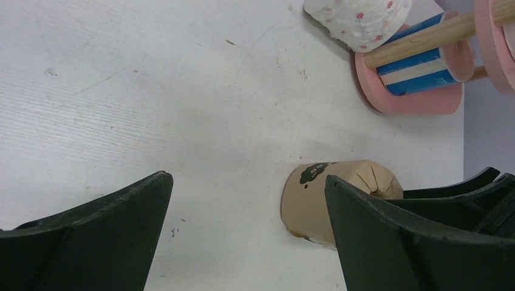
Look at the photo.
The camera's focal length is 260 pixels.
**Question:** Compared with the right side of the image, does the left side show less or more of the roll at (438, 68)?
**Answer:** less

**Question:** Trimming one side off the image so that the roll at (438, 68) is cut out, which side goes, the right or left?
**Answer:** right

